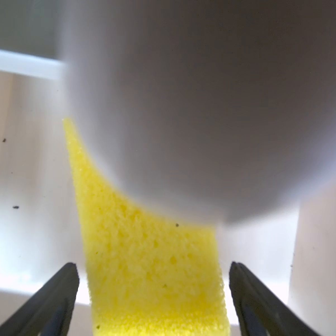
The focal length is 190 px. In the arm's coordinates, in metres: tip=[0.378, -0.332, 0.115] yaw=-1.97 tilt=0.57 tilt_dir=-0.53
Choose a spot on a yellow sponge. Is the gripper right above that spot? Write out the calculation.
Yellow sponge: at (138, 247)
Where the gripper would land: (156, 271)
Gap right in the image ≈ -0.008 m
Gap up in the image ≈ 0.013 m
Image right, in the arm's axes = (cos(yaw), sin(yaw)) = (cos(-1.97), sin(-1.97)) = (-0.389, -0.921)
Image up, in the arm's axes = (-sin(yaw), cos(yaw)) = (0.921, -0.389)
Move = gap right * image right + gap up * image up = -0.008 * (-0.389, -0.921) + 0.013 * (0.921, -0.389) = (0.015, 0.002) m
New position = tip + move = (0.378, -0.332) + (0.015, 0.002) = (0.393, -0.330) m
Distance to move = sqrt(0.015^2 + 0.002^2) = 0.015 m
Lined up (within 0.02 m)? 0.015 < 0.02, so yes
